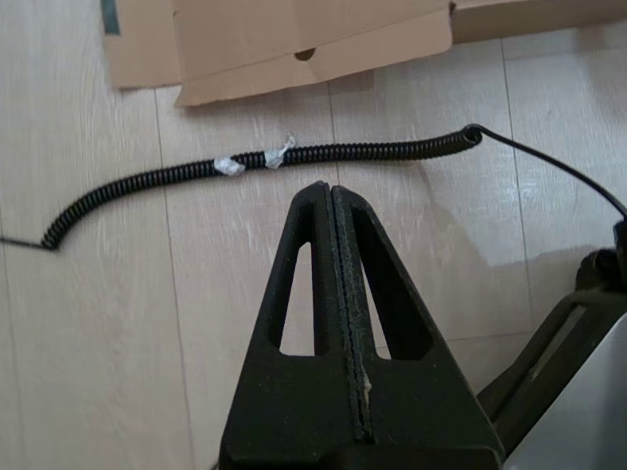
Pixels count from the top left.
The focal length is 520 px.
(1) Which of these two is further from the camera: the lid at [284, 3], the spot at [594, 433]?
Options: the lid at [284, 3] | the spot at [594, 433]
Solution: the lid at [284, 3]
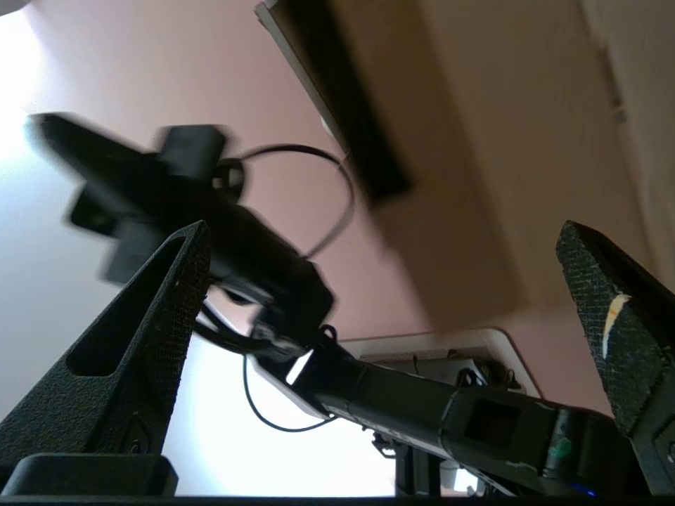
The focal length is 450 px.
(2) Which of these two is further from the camera: the spot at [614, 300], the spot at [23, 457]?
Options: the spot at [614, 300] | the spot at [23, 457]
Solution: the spot at [614, 300]
